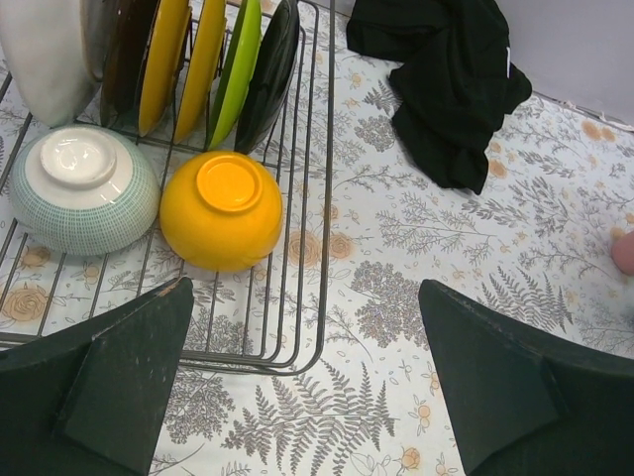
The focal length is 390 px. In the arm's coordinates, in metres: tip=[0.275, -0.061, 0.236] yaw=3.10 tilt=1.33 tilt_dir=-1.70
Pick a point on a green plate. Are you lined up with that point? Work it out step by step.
Green plate: pixel (239, 66)
Going straight down, the gripper lands at: (224, 361)
Offset right in the image ≈ -0.027 m (measured parallel to the ground, though from here the point appears right of the landing spot)
Offset up in the image ≈ 0.197 m
Image right, in the arm's axes = (cos(yaw), sin(yaw)) = (cos(3.10), sin(3.10)) = (-0.999, 0.042)
Image up, in the arm's axes = (-sin(yaw), cos(yaw)) = (-0.042, -0.999)
Move = offset right * image right + offset up * image up = -0.027 * (-0.999, 0.042) + 0.197 * (-0.042, -0.999) = (0.019, -0.198) m
Target = tip + move = (0.275, -0.061) + (0.019, -0.198) = (0.294, -0.259) m
Length of the move = sqrt(0.019^2 + (-0.198)^2) = 0.199 m
Lined up (within 0.02 m)? 0.199 >= 0.02, so no
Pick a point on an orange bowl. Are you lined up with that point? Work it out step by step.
Orange bowl: pixel (221, 202)
Going straight down, the gripper lands at: (224, 361)
Offset right in the image ≈ -0.023 m
Offset up in the image ≈ 0.106 m
Image right, in the arm's axes = (cos(yaw), sin(yaw)) = (cos(3.10), sin(3.10)) = (-0.999, 0.042)
Image up, in the arm's axes = (-sin(yaw), cos(yaw)) = (-0.042, -0.999)
Move = offset right * image right + offset up * image up = -0.023 * (-0.999, 0.042) + 0.106 * (-0.042, -0.999) = (0.019, -0.107) m
Target = tip + move = (0.275, -0.061) + (0.019, -0.107) = (0.294, -0.168) m
Length of the move = sqrt(0.019^2 + (-0.107)^2) = 0.109 m
Lined up (within 0.02 m)? 0.109 >= 0.02, so no
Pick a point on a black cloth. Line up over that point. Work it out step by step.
Black cloth: pixel (457, 83)
Going straight down, the gripper lands at: (224, 361)
Offset right in the image ≈ 0.247 m
Offset up in the image ≈ 0.340 m
Image right, in the arm's axes = (cos(yaw), sin(yaw)) = (cos(3.10), sin(3.10)) = (-0.999, 0.042)
Image up, in the arm's axes = (-sin(yaw), cos(yaw)) = (-0.042, -0.999)
Move = offset right * image right + offset up * image up = 0.247 * (-0.999, 0.042) + 0.340 * (-0.042, -0.999) = (-0.261, -0.329) m
Target = tip + move = (0.275, -0.061) + (-0.261, -0.329) = (0.014, -0.390) m
Length of the move = sqrt((-0.261)^2 + (-0.329)^2) = 0.420 m
Lined up before moving (within 0.02 m)? 0.420 >= 0.02, so no
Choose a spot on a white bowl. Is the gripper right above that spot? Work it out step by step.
White bowl: pixel (84, 193)
Going straight down, the gripper lands at: (224, 361)
Offset right in the image ≈ -0.119 m
Offset up in the image ≈ 0.101 m
Image right, in the arm's axes = (cos(yaw), sin(yaw)) = (cos(3.10), sin(3.10)) = (-0.999, 0.042)
Image up, in the arm's axes = (-sin(yaw), cos(yaw)) = (-0.042, -0.999)
Move = offset right * image right + offset up * image up = -0.119 * (-0.999, 0.042) + 0.101 * (-0.042, -0.999) = (0.115, -0.106) m
Target = tip + move = (0.275, -0.061) + (0.115, -0.106) = (0.390, -0.167) m
Length of the move = sqrt(0.115^2 + (-0.106)^2) = 0.156 m
Lined up (within 0.02 m)? 0.156 >= 0.02, so no
